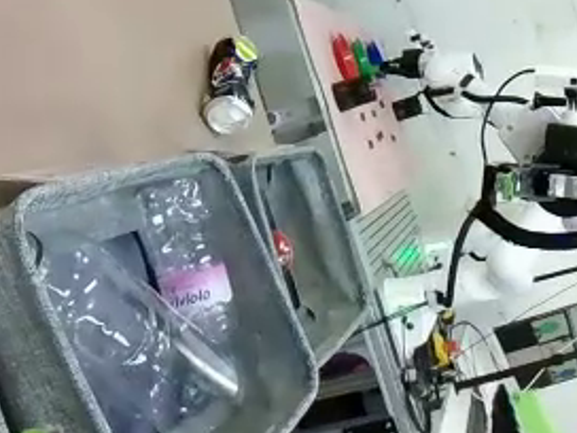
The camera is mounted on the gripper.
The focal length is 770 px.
Could you work out the distance between the point at 342,111 and the basket at pixel 310,226? 107.7 cm
Distance from camera: which is greater, the black-silver can at pixel 232,85 or the point at 416,323? The point at 416,323
What's the depth to the basket at pixel 310,226? 98.1 cm
In this picture, how far from the camera is the point at 340,92? 202.3 cm
I want the one farther from the camera, the point at 503,9 or the point at 105,96. The point at 503,9
Which of the point at 208,243 and the point at 342,111 is at the greater distance from the camera? The point at 342,111
How far back from the lens is the point at 198,62? 90.0 cm
